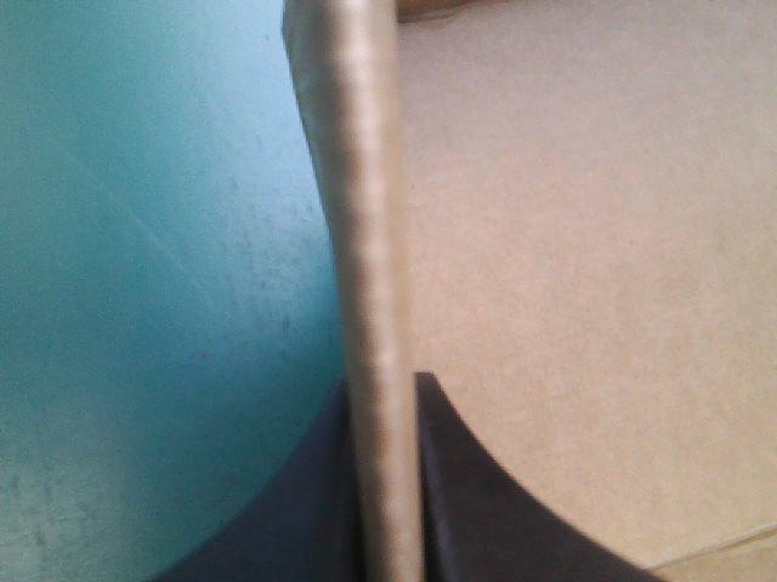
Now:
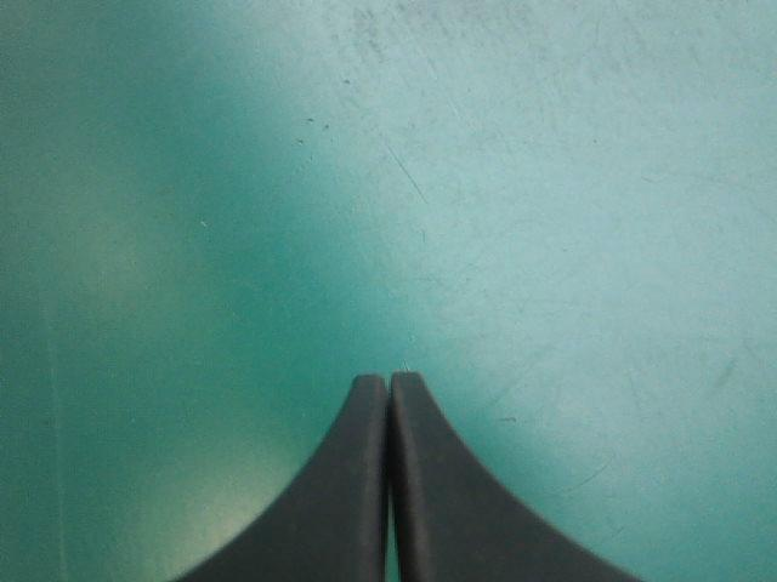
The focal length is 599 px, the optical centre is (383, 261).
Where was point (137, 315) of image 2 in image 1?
out of view
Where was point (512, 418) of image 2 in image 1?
out of view
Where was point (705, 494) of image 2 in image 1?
out of view
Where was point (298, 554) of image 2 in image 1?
on the gripper
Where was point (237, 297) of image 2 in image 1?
out of view
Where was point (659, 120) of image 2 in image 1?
out of view
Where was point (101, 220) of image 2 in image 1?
out of view
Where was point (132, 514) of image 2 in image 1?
out of view
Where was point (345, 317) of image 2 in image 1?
out of view
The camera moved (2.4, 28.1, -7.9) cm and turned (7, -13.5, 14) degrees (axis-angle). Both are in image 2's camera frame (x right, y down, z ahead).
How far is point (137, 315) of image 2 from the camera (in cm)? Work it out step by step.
Match in image 1: out of view, so can't triangulate
Depth ≈ 32.2 cm
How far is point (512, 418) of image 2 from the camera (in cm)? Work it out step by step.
Match in image 1: out of view, so can't triangulate
Depth ≈ 28.2 cm
